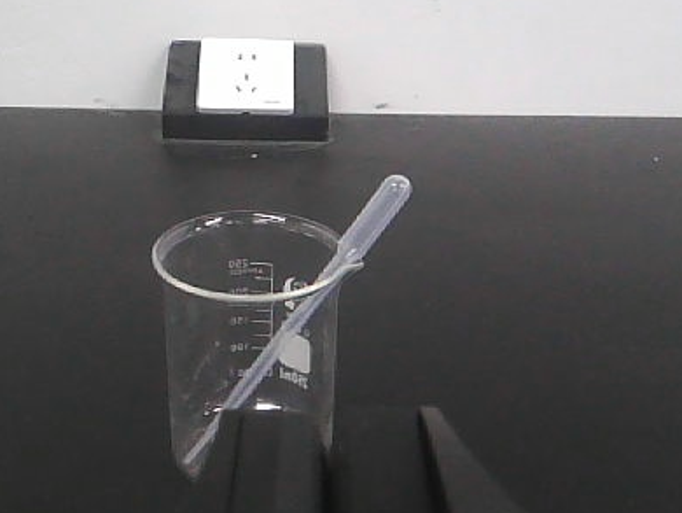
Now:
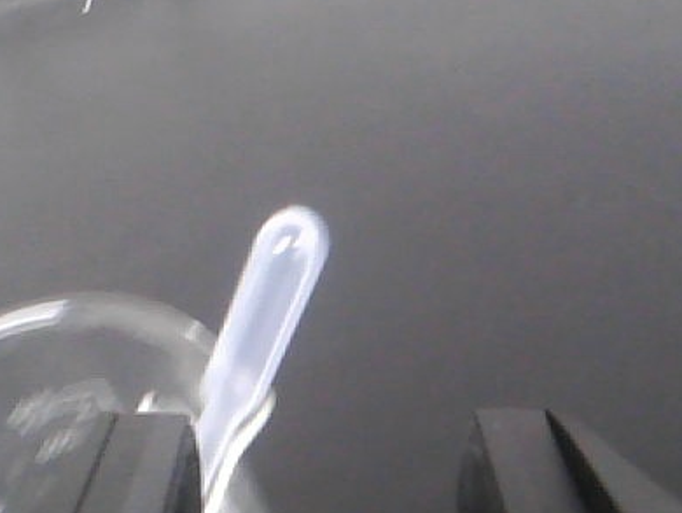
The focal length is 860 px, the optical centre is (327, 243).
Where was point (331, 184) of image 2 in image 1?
[384, 279]
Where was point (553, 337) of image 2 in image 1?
[491, 374]
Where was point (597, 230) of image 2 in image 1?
[536, 338]
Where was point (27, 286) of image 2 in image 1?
hidden
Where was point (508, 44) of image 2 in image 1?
[518, 243]
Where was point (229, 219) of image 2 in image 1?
hidden
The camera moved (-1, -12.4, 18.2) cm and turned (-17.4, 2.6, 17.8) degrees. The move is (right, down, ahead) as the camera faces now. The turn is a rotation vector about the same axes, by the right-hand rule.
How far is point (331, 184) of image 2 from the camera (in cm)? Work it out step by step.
Same point in image 1: (384, 279)
Lens distortion: small
Without the rotation = (384, 279) rotated by (17.4, -2.6, -17.8) degrees = (314, 3)
Parallax in y = 3 - 184 = -181 px
Pixels from centre = 3 - 243 = -240 px
Depth = (focal length * move down - pixels from centre * move ahead) / parallax = (860 * (-12.4) - (-240) * 18.2) / (-181) = (-10664 - (-4368)) / (-181) = -6296 / (-181) = 34.8 cm
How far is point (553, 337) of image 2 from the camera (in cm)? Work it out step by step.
Same point in image 1: (491, 374)
Lens distortion: small
Without the rotation = (491, 374) rotated by (17.4, -2.6, -17.8) degrees = (444, 64)
Parallax in y = 64 - 337 = -273 px
Pixels from centre = 64 - 243 = -179 px
Depth = (focal length * move down - pixels from centre * move ahead) / parallax = (860 * (-12.4) - (-179) * 18.2) / (-273) = (-10664 - (-3257.8)) / (-273) = -7406.2 / (-273) = 27.1 cm
